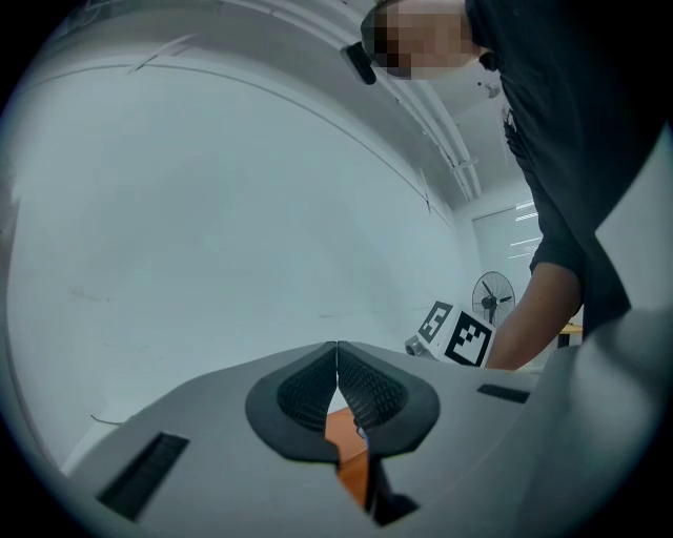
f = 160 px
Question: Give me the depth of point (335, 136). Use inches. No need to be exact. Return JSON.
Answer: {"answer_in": 30}

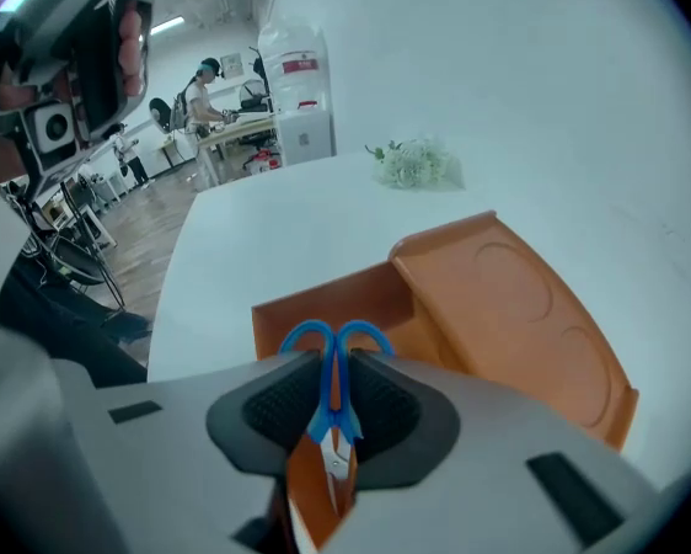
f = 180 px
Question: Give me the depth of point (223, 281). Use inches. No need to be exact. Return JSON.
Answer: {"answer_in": 9}

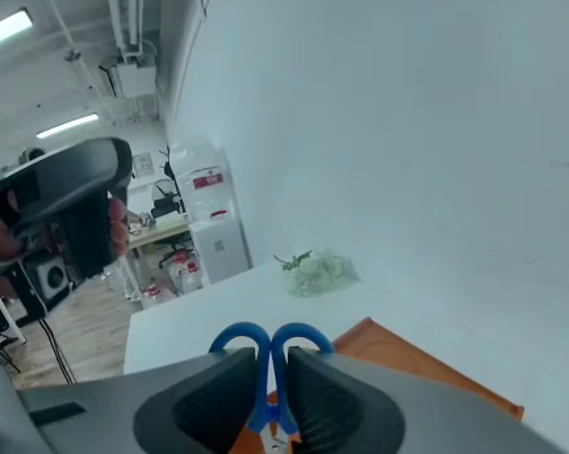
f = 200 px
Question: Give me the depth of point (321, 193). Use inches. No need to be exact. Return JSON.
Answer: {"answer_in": 22}

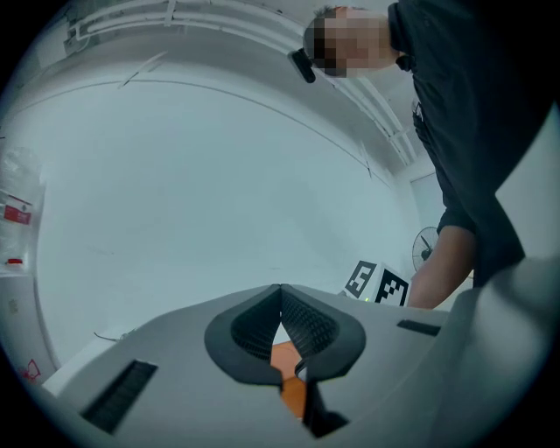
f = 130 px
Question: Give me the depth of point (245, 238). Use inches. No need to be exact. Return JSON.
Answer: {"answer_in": 21}

